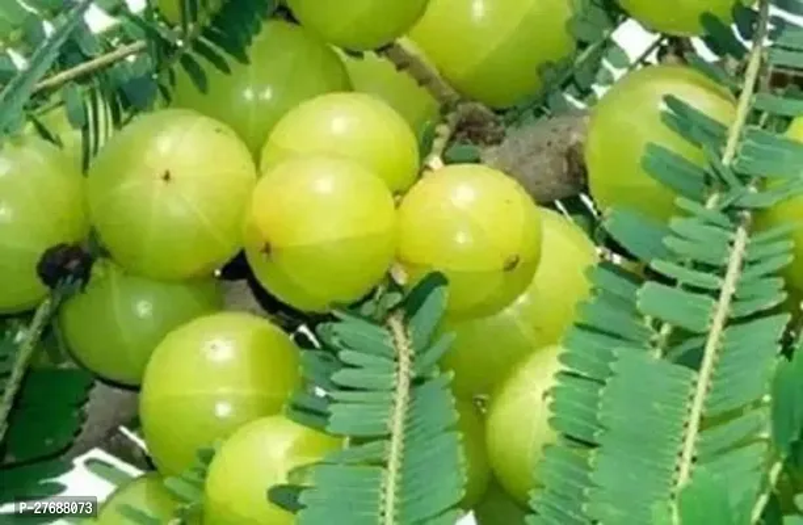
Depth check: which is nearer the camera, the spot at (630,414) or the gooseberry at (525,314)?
the spot at (630,414)

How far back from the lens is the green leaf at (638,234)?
46.1 cm

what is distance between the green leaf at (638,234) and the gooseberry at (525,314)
4.4 cm

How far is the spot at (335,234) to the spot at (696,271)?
6.6 cm

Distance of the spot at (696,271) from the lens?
45.0 cm

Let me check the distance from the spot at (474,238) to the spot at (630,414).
6.4 cm

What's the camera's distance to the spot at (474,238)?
48.3 cm

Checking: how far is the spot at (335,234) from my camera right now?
48.0 cm

